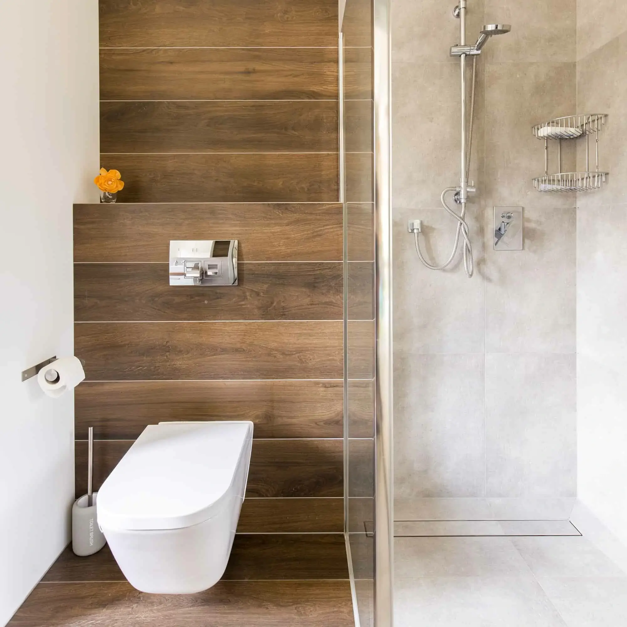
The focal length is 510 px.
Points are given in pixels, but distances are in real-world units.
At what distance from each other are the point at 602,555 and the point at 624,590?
0.60ft

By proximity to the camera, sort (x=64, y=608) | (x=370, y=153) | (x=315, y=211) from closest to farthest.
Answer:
1. (x=370, y=153)
2. (x=64, y=608)
3. (x=315, y=211)

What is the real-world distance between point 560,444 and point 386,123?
1680 millimetres

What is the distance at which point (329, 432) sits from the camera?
6.34 feet

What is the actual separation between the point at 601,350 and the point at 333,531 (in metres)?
1.21

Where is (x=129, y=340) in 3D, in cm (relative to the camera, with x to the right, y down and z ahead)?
(-69, 10, 190)

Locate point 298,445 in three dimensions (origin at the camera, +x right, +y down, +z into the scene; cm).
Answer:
(-6, 50, 193)

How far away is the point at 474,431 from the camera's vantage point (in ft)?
6.74

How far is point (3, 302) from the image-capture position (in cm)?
145

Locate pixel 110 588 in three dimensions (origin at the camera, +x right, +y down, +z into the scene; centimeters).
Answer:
(-65, 88, 162)

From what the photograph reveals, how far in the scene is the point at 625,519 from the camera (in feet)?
5.65

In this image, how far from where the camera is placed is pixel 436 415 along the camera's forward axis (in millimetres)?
2053

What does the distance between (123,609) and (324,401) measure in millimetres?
925

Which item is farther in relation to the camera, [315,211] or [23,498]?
[315,211]

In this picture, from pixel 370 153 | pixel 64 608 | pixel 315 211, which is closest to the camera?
pixel 370 153

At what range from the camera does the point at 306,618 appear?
151cm

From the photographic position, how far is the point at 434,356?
2041mm

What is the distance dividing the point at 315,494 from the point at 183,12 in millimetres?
2038

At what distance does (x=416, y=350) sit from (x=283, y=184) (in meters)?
0.89

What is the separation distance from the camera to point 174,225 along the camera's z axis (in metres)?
1.89

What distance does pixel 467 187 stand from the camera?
189cm

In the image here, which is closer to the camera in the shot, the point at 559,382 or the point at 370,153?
the point at 370,153
